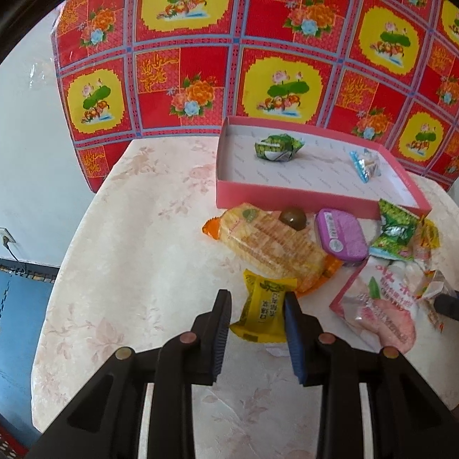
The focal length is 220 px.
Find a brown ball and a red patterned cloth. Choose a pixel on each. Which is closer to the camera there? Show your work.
Brown ball: pixel (292, 219), depth ≈ 18.9 cm
Red patterned cloth: pixel (263, 71), depth ≈ 22.8 cm
Comparison: 18.9 < 22.8
Answer: brown ball
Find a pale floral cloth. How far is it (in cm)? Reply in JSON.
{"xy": [140, 247], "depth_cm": 16.5}
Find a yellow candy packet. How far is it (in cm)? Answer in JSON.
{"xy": [265, 309], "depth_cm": 11.0}
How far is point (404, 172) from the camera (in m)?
0.27
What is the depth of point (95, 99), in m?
0.21
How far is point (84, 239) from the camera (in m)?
0.16
